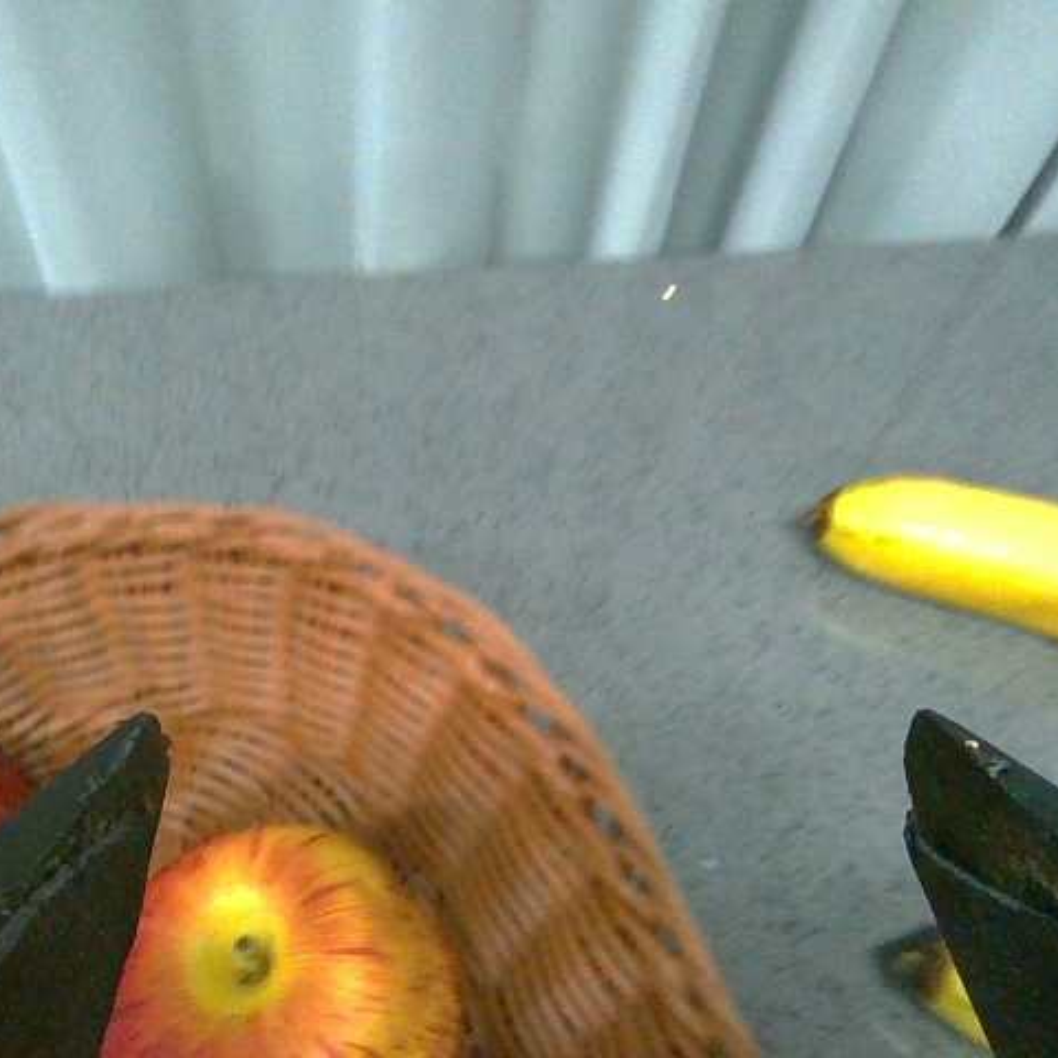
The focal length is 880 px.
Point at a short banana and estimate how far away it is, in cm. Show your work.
Position in the image: (1048, 567)
Edges: (973, 611), (1014, 495)
Span in pixels = sqrt((1014 - 973)**2 + (611 - 495)**2) = 123 px
Physical span ~ 4.2 cm
Distance from the camera = focal length * physical span / span in pixels = 880 * 4.2 / 123 = 30.0 cm
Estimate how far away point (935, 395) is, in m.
0.393
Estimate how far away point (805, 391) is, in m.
0.389
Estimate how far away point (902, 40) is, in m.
0.415
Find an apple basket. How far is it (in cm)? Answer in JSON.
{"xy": [333, 688], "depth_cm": 23.8}
